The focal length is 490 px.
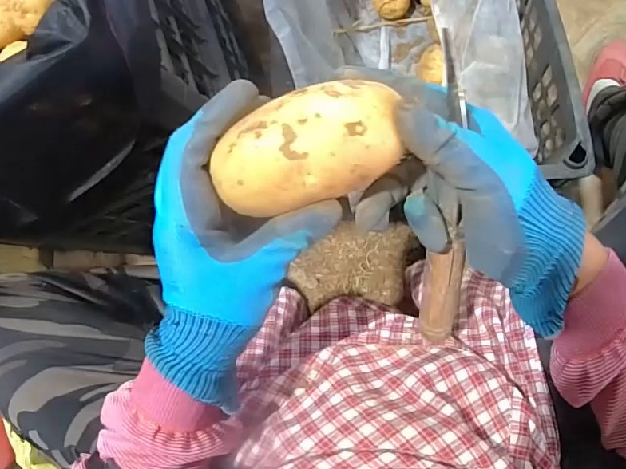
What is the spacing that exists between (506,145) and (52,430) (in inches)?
17.39

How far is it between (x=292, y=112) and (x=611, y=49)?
70.9 cm

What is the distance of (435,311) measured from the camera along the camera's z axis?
0.328 m

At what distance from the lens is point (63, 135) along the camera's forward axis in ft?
1.197

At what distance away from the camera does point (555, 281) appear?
254 millimetres

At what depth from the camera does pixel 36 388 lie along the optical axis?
0.387 m

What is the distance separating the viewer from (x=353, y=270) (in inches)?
29.87

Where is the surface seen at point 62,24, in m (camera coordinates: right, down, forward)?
(-0.143, -0.126, 0.242)

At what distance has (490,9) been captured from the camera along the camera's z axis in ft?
1.836

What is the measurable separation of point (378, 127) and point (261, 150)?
0.196 feet

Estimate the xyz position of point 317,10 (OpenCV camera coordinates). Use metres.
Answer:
(0.013, -0.315, 0.641)

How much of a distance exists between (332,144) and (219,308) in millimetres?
109

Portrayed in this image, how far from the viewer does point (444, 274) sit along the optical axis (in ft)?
1.003

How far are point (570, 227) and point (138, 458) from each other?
0.985ft

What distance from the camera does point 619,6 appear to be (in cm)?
67.9

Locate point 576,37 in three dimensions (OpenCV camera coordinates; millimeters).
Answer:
(449, -326, 688)

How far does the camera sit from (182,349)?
10.88 inches
